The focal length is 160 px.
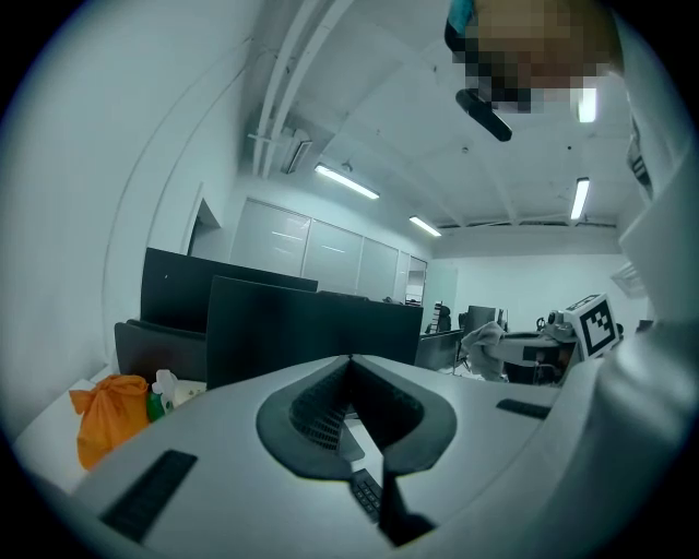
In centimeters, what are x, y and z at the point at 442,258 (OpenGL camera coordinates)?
(292.8, 58.2, -463.8)

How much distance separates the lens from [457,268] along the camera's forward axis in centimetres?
425.0

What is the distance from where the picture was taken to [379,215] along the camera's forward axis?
148.60 inches

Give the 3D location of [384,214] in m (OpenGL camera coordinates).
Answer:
(0.931, 1.540, -3.863)

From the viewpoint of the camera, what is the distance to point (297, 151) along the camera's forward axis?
204.7cm

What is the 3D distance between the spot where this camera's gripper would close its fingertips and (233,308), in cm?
27.0

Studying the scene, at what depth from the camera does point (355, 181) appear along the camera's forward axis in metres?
2.38

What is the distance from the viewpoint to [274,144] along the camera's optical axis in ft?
5.43

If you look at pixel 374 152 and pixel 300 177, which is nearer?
pixel 374 152

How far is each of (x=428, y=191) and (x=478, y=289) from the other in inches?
111.48

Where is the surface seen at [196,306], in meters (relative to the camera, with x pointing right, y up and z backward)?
(-0.480, -0.093, -0.416)

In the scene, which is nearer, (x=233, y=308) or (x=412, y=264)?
(x=233, y=308)

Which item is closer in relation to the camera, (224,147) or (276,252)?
(224,147)

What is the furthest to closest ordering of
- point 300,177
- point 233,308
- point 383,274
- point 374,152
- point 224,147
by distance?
point 383,274
point 300,177
point 374,152
point 224,147
point 233,308

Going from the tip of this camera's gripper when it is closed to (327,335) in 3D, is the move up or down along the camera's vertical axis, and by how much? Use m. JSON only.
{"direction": "down", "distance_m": 0.073}

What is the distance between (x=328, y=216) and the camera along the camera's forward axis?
3082mm

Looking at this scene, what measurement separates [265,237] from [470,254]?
500.4 centimetres

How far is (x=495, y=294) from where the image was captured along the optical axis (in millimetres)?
3327

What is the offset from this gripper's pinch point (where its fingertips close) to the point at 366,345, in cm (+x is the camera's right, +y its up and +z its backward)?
(3.9, -11.3, -27.4)

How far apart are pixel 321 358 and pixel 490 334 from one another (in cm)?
31.2

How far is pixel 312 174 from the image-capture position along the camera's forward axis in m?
2.88

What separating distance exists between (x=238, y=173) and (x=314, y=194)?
1381mm

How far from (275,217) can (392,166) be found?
7.195ft

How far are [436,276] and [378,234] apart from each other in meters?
2.40

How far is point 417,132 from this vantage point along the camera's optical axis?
191.1cm

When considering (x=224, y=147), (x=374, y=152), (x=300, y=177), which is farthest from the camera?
(x=300, y=177)

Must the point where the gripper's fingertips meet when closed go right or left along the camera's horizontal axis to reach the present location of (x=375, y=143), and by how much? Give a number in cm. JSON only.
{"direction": "right", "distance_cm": 45.2}
